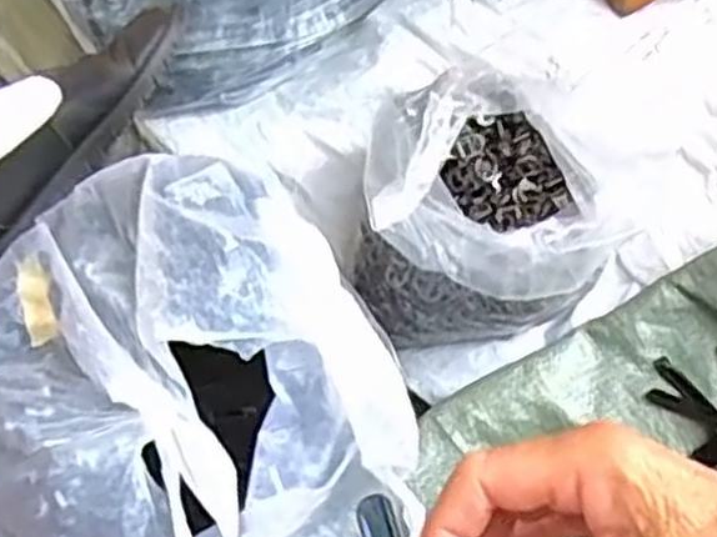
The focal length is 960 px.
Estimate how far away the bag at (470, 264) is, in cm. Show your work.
Edges: (480, 61), (480, 341)
Physical span ≈ 20.6 cm
Span in pixels = 341 − 61 = 280 px
Depth = focal length × physical span ÷ span in pixels = 960 × 20.6 ÷ 280 = 70.6 cm
